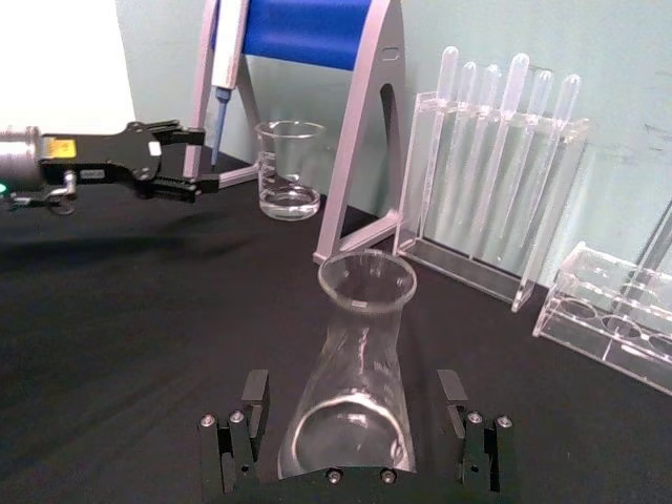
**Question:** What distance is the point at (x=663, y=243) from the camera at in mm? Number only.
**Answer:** 372

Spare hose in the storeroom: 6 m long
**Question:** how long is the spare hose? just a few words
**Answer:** 6 m

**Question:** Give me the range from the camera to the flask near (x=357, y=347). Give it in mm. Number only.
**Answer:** 195

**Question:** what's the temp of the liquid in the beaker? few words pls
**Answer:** Can't tell from a photo.

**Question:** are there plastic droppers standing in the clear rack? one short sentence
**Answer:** Yes, several are standing in the clear rack.

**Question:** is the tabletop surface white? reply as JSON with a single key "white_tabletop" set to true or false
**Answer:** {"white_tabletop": false}

